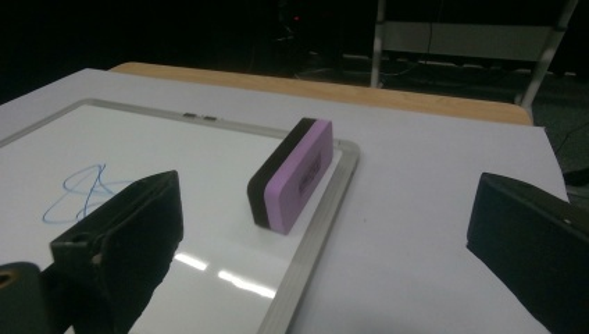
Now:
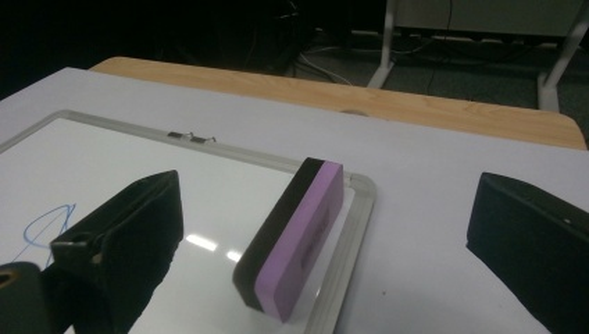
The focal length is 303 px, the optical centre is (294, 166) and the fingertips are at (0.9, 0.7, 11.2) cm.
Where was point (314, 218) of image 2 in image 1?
[309, 154]
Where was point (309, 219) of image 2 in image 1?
[304, 152]
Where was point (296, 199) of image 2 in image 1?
[295, 141]
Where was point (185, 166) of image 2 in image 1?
[199, 137]
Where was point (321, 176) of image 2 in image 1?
[314, 128]
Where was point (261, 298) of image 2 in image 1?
[268, 203]
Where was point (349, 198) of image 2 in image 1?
[337, 156]
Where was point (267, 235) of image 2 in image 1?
[272, 162]
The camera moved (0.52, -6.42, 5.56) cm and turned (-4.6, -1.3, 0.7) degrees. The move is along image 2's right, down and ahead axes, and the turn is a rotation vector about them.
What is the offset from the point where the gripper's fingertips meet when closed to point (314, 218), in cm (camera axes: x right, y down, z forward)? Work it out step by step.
Match in image 1: (309, 154)
Lens distortion: small
Corrected for the turn = (309, 154) rotated by (4.6, 1.3, -0.7) degrees = (316, 129)
Disparity in y = 129 - 218 = -89 px
Pixels from centre = 129 - 166 = -37 px
Depth = (focal length * move down - pixels from centre * move ahead) / disparity = (303 * (-6.42) - (-37) * 5.56) / (-89) = (-1945.26 - (-205.72)) / (-89) = -1739.54 / (-89) = 19.5 cm
Right of the camera = (x - centre x) * depth / focal length = (314 - 294) * 19.5 / 303 = 1.3 cm
Down from the camera = (y - centre y) * depth / focal length = (218 - 166) * 19.5 / 303 = 3.3 cm
From the fingertips = (right, down, depth) - fingertips = (1.3, 3.3, 19.5) - (0.9, 0.7, 11.2) = (0.4, 2.6, 8.3) cm
Between the fingers? no
